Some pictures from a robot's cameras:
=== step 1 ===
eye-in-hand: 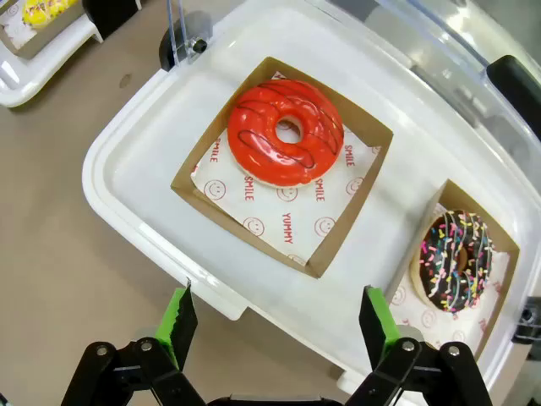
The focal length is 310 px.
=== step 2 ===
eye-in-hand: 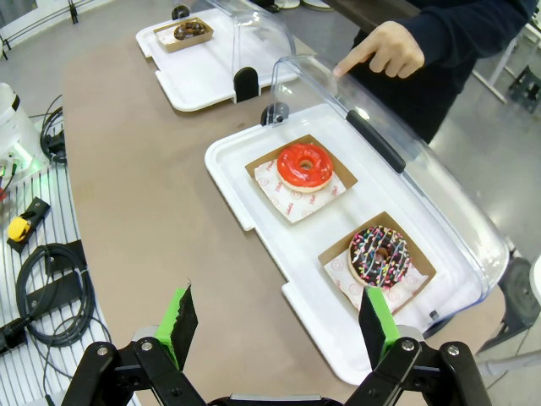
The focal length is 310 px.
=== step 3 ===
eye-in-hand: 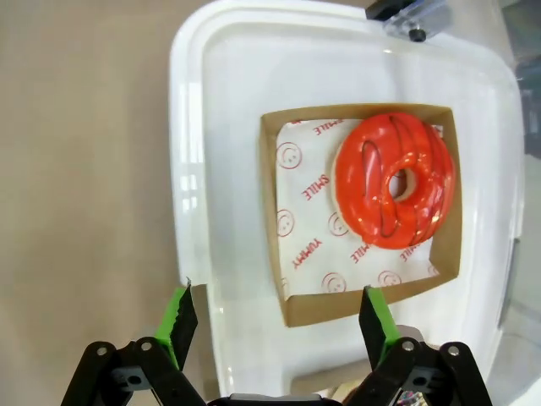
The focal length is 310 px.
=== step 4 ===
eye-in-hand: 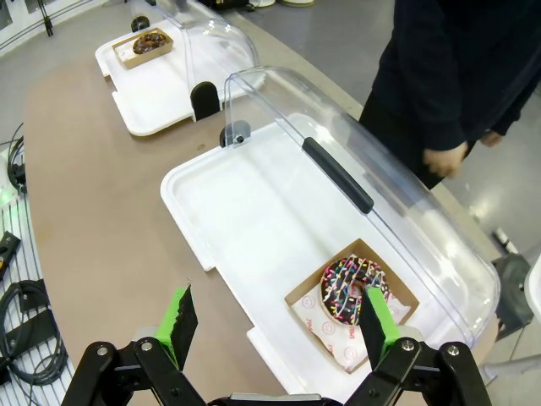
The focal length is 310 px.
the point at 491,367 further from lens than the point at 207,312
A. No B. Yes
B. Yes
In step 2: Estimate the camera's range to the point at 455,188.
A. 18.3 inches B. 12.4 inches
B. 12.4 inches
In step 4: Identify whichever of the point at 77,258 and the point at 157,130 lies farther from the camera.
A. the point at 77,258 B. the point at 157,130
B. the point at 157,130
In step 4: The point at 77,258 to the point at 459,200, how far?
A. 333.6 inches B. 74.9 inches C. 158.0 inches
B. 74.9 inches
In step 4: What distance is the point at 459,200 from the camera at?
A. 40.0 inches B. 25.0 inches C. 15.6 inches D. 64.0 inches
D. 64.0 inches
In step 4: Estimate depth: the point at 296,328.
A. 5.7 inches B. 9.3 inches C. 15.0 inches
C. 15.0 inches
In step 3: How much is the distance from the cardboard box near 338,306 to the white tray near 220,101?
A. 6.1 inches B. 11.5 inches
A. 6.1 inches
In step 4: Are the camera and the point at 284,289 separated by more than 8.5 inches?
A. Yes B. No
A. Yes
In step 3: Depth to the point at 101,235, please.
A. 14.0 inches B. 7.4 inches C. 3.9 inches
B. 7.4 inches
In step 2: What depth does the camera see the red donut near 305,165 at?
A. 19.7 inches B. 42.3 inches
A. 19.7 inches
